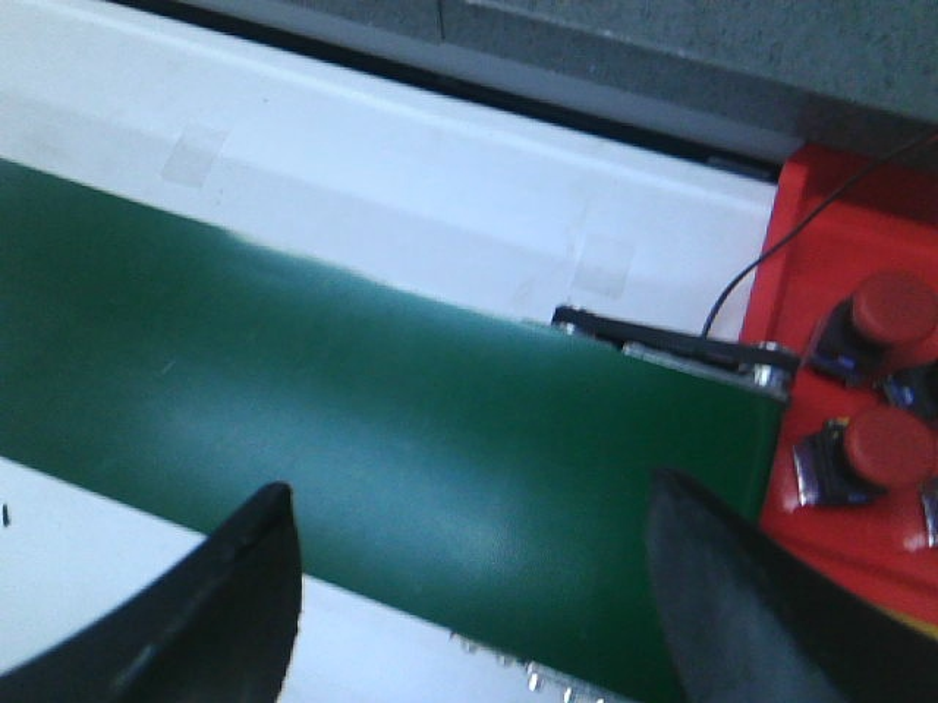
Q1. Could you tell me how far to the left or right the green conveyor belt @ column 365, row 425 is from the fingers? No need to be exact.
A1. left: 2 in

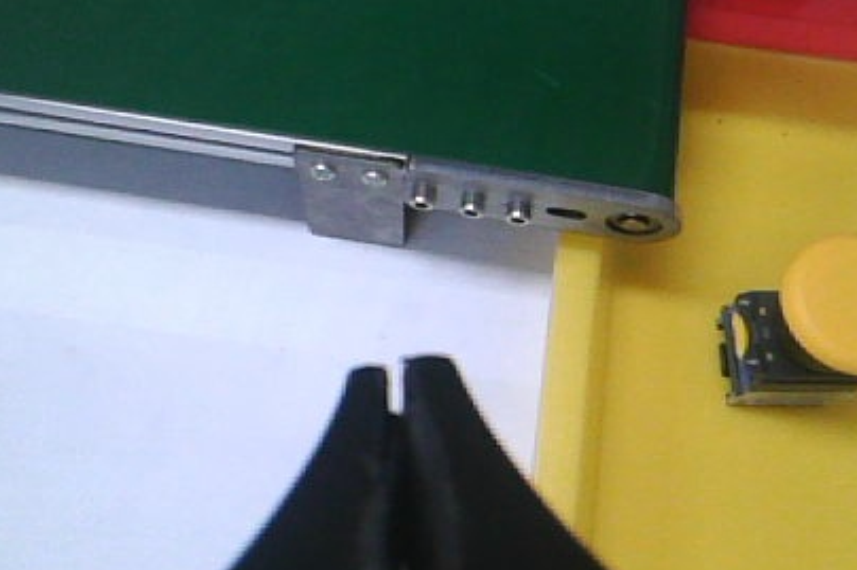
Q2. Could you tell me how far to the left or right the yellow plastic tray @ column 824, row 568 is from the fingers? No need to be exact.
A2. right: 5 in

